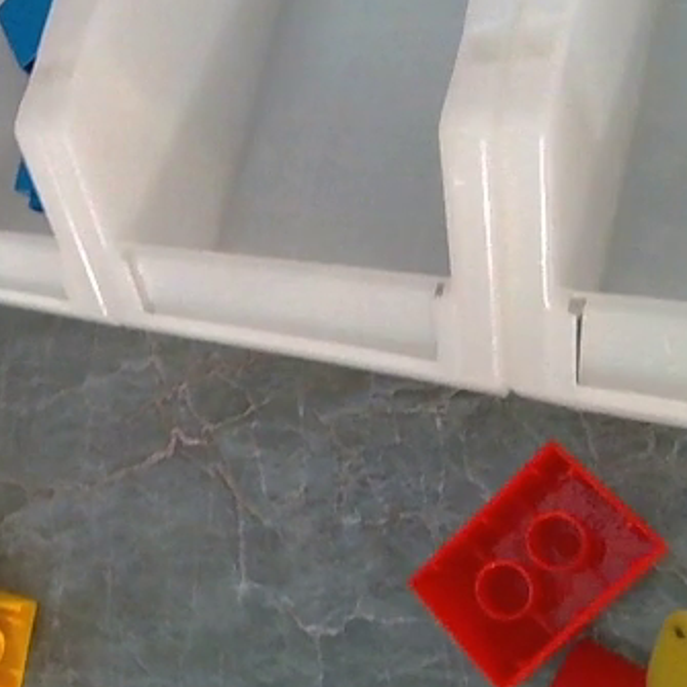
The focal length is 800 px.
If the red lego at (554, 546) drifted to the left in the image, would it gain clearance from the blue lego at (21, 17)? Return JSON.
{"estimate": "no"}

Starting at the camera, which would the arm touch after the longer straight move, the blue lego at (21, 17) or the red lego at (554, 546)? Return JSON.
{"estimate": "the blue lego"}

If I tell you to grab whichever is farther right in the image, which do you take, the red lego at (554, 546) or the blue lego at (21, 17)? Return JSON.
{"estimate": "the red lego"}

With only the camera's flash as light, would the blue lego at (21, 17) receive more flash light than the red lego at (554, 546)? Return JSON.
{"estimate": "no"}

